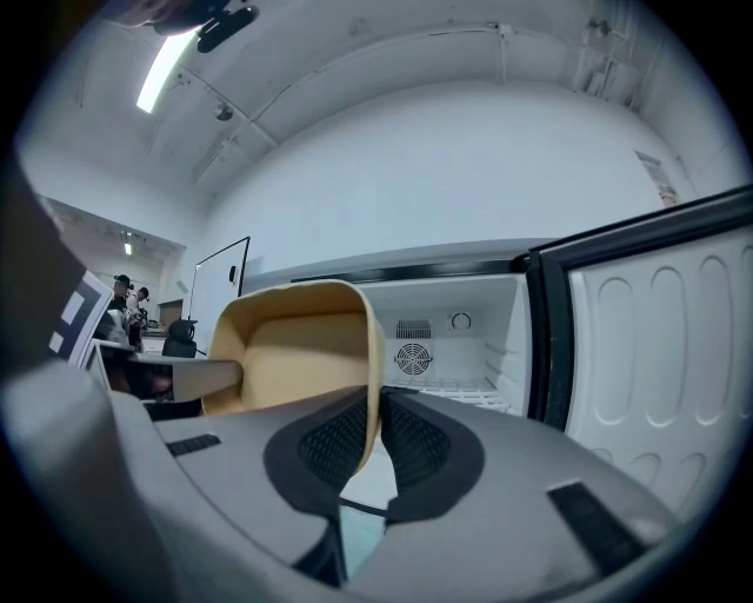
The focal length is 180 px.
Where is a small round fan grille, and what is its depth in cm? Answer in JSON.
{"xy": [412, 358], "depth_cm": 43.9}
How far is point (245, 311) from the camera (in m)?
0.146
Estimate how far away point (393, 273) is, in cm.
27.0
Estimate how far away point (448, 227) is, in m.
0.746
